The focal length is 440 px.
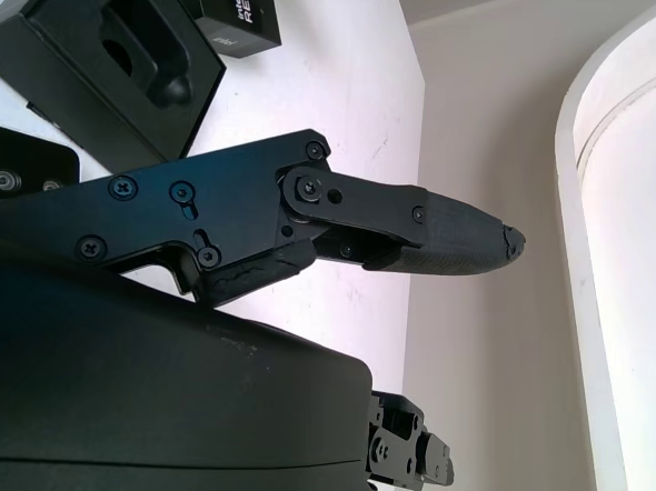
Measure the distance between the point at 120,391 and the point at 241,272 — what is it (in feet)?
0.11

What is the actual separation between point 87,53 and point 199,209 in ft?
0.50

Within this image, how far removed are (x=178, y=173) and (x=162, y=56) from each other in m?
0.19

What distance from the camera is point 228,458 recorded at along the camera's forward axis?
0.06 meters

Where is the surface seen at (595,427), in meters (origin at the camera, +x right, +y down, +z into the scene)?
(0.240, 0.164, 0.381)

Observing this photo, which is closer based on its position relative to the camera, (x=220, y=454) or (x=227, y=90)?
(x=220, y=454)

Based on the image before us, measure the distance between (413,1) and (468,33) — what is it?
156 mm

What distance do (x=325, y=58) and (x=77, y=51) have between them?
0.34 meters

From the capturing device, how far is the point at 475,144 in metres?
0.79

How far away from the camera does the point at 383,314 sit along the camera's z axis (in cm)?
61.9

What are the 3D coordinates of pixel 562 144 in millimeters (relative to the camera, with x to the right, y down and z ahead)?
(274, -118, 505)

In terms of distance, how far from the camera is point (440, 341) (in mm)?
677

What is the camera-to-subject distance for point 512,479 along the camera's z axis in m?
0.55

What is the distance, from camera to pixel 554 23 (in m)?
0.79

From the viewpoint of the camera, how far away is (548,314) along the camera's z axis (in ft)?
1.96

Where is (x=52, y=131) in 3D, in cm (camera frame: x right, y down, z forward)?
(-13.2, -5.4, 21.1)

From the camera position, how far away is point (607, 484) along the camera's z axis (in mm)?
360

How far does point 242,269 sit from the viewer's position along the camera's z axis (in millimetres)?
85

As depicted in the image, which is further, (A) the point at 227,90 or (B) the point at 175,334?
(A) the point at 227,90

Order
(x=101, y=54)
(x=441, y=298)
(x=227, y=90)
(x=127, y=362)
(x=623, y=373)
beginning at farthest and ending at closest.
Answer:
(x=441, y=298), (x=623, y=373), (x=227, y=90), (x=101, y=54), (x=127, y=362)

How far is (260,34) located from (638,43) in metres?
0.49

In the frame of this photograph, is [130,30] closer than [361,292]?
Yes

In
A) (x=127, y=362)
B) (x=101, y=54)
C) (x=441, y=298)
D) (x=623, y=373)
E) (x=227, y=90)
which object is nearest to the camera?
(x=127, y=362)
